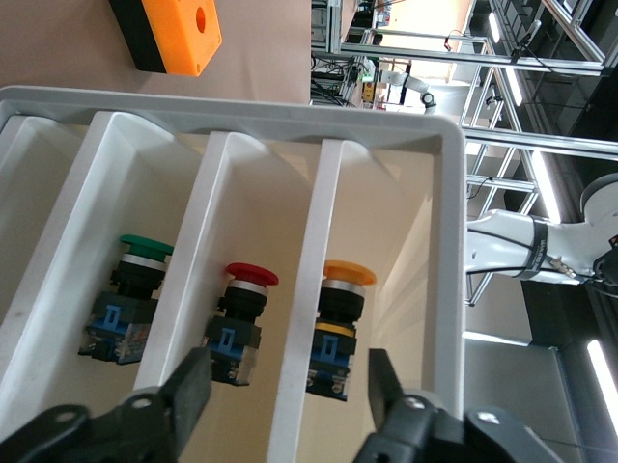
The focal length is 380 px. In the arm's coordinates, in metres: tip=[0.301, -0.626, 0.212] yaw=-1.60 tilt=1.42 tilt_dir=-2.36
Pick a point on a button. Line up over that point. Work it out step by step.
Button: pixel (338, 328)
Going straight down, the gripper lands at: (288, 377)
Error right in the image ≈ 0.044 m
Error up in the image ≈ -0.030 m (as if seen from straight overhead; perspective puts the point's pixel above the landing spot)
Image right, in the arm's axes = (cos(yaw), sin(yaw)) = (cos(-1.60), sin(-1.60)) = (-0.029, -1.000)
Image up, in the arm's axes = (-sin(yaw), cos(yaw)) = (1.000, -0.029)
Move = error right * image right + error up * image up = 0.044 * (-0.029, -1.000) + (-0.030) * (1.000, -0.029) = (-0.031, -0.043) m
Target = tip + move = (0.301, -0.626) + (-0.031, -0.043) = (0.270, -0.669) m
Length of the move = sqrt((-0.031)^2 + (-0.043)^2) = 0.053 m
Already lined up (within 0.02 m)? 0.053 >= 0.02, so no
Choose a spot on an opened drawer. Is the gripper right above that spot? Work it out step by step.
Opened drawer: pixel (447, 240)
Going straight down, the gripper lands at: (288, 377)
Error right in the image ≈ 0.070 m
Error up in the image ≈ 0.026 m
Image right, in the arm's axes = (cos(yaw), sin(yaw)) = (cos(-1.60), sin(-1.60)) = (-0.029, -1.000)
Image up, in the arm's axes = (-sin(yaw), cos(yaw)) = (1.000, -0.029)
Move = error right * image right + error up * image up = 0.070 * (-0.029, -1.000) + 0.026 * (1.000, -0.029) = (0.024, -0.071) m
Target = tip + move = (0.301, -0.626) + (0.024, -0.071) = (0.325, -0.697) m
Length of the move = sqrt(0.024^2 + (-0.071)^2) = 0.075 m
Lined up (within 0.02 m)? 0.075 >= 0.02, so no
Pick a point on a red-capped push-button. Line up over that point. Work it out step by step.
Red-capped push-button: pixel (243, 324)
Going straight down, the gripper lands at: (288, 377)
Error right in the image ≈ 0.050 m (as if seen from straight overhead; perspective puts the point's pixel left of the landing spot)
Error up in the image ≈ -0.058 m (as if seen from straight overhead; perspective puts the point's pixel above the landing spot)
Image right, in the arm's axes = (cos(yaw), sin(yaw)) = (cos(-1.60), sin(-1.60)) = (-0.029, -1.000)
Image up, in the arm's axes = (-sin(yaw), cos(yaw)) = (1.000, -0.029)
Move = error right * image right + error up * image up = 0.050 * (-0.029, -1.000) + (-0.058) * (1.000, -0.029) = (-0.059, -0.048) m
Target = tip + move = (0.301, -0.626) + (-0.059, -0.048) = (0.242, -0.674) m
Length of the move = sqrt((-0.059)^2 + (-0.048)^2) = 0.076 m
Already lined up (within 0.02 m)? 0.076 >= 0.02, so no
